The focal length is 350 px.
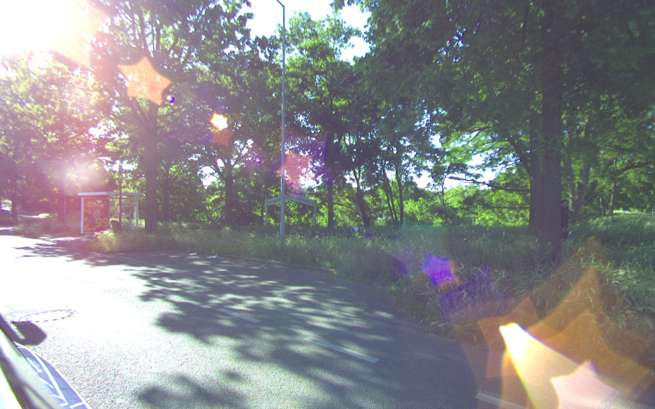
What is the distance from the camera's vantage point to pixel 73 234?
20725 millimetres

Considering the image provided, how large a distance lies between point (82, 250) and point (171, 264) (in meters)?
6.81

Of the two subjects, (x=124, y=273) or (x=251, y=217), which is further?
(x=251, y=217)

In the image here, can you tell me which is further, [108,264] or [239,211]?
[239,211]

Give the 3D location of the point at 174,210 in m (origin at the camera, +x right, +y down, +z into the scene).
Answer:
(-14.42, 0.55, 32.46)

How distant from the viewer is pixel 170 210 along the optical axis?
32478 millimetres

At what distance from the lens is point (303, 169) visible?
56.7 feet

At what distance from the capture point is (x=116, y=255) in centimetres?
1215

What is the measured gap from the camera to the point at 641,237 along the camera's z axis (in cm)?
1126

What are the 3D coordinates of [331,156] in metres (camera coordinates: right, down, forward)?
(0.20, -1.98, 14.72)

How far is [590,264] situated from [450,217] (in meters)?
15.0

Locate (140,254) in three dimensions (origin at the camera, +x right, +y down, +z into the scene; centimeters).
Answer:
(-664, 173, 1217)

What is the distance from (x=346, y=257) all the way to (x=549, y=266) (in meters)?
4.20

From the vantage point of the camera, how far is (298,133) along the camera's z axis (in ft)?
62.6

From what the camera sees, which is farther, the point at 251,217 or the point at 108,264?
the point at 251,217

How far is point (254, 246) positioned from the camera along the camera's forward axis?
11.0 metres

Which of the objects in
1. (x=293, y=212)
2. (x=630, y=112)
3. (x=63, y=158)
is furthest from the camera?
(x=293, y=212)

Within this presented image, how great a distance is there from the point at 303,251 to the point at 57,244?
1423 cm

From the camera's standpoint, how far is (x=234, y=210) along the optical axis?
2855cm

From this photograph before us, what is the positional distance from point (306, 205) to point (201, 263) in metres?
18.0

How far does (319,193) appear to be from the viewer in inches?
883

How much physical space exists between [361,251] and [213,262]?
180 inches

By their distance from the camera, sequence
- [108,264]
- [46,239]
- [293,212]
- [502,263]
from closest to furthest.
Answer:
[502,263]
[108,264]
[46,239]
[293,212]
